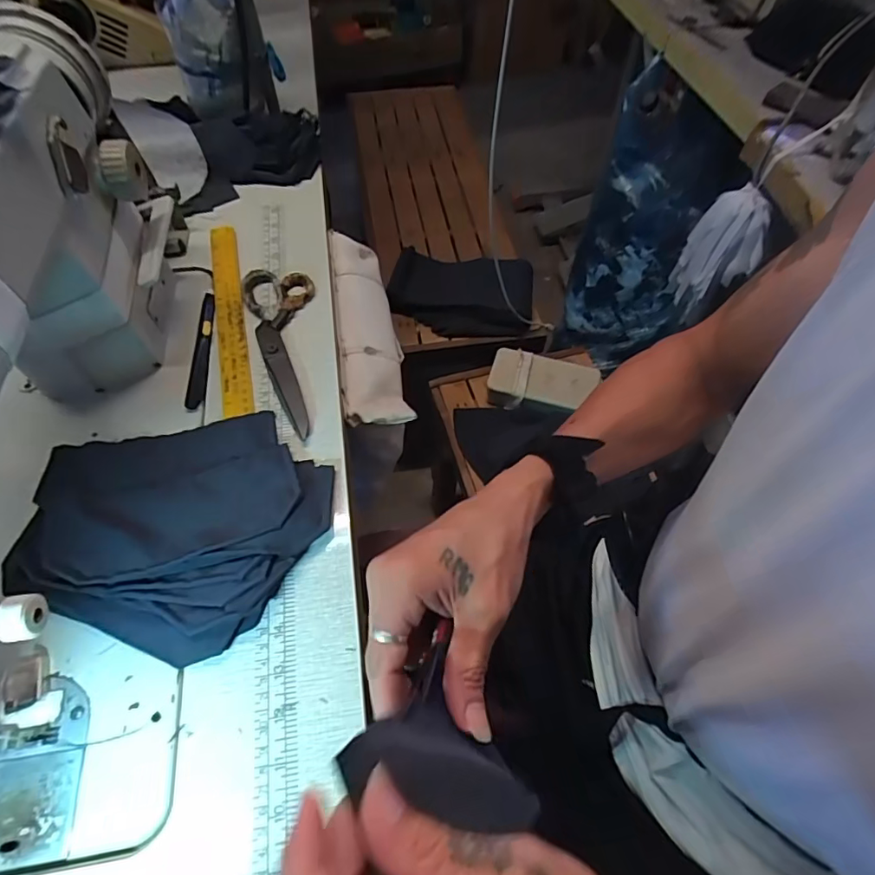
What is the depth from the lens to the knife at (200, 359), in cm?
47.5
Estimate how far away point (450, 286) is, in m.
0.908
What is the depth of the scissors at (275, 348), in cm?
47.8
